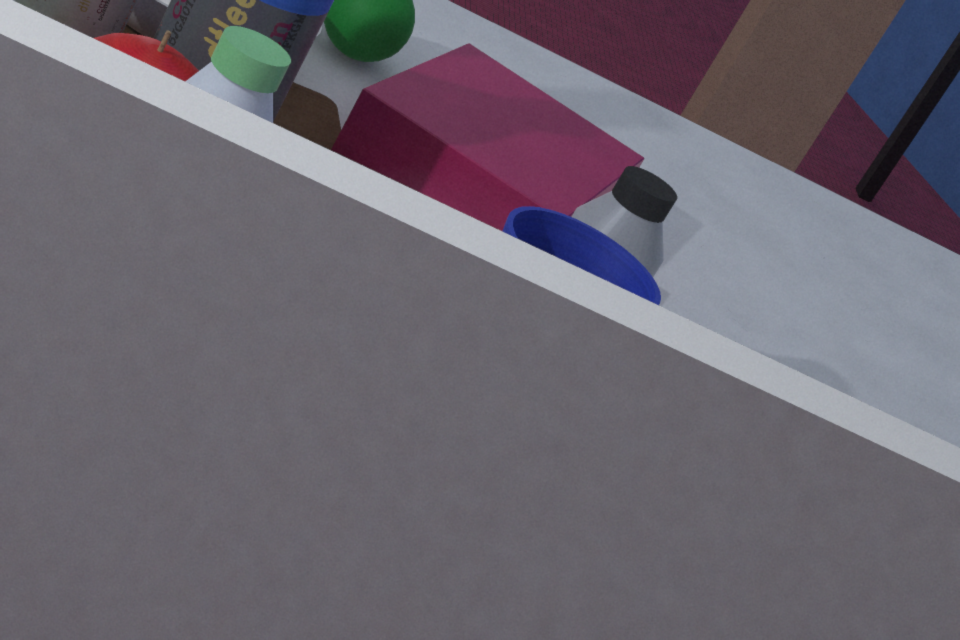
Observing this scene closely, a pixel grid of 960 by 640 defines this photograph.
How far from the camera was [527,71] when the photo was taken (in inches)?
52.92

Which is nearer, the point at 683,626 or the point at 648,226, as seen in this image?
the point at 683,626

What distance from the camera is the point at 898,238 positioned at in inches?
56.84

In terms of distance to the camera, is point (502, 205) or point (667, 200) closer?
point (667, 200)

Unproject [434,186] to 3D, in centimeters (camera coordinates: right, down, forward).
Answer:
(-2.5, -7.2, 104.0)

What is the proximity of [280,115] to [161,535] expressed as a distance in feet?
2.009

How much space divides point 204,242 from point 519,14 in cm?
347.0

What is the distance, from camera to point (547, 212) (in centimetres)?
92.4

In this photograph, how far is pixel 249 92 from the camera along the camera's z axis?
784 mm

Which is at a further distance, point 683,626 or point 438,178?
point 438,178

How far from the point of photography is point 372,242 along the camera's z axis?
44.1 centimetres

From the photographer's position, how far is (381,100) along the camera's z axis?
1037 millimetres

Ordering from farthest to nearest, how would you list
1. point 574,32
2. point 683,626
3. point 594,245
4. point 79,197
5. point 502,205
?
point 574,32 > point 502,205 > point 594,245 > point 683,626 > point 79,197

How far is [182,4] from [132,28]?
164 millimetres

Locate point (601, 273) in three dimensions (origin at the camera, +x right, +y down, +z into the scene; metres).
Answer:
(0.059, -0.023, 0.936)

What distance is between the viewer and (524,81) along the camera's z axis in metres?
1.177

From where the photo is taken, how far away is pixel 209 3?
900 mm

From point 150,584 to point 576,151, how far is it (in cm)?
66.8

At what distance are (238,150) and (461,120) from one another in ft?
2.115

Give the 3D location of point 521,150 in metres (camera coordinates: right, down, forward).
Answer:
(0.023, -0.095, 1.076)

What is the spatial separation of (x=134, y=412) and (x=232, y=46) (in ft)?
1.118

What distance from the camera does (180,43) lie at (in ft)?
2.995

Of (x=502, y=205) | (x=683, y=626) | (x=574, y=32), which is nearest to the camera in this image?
(x=683, y=626)
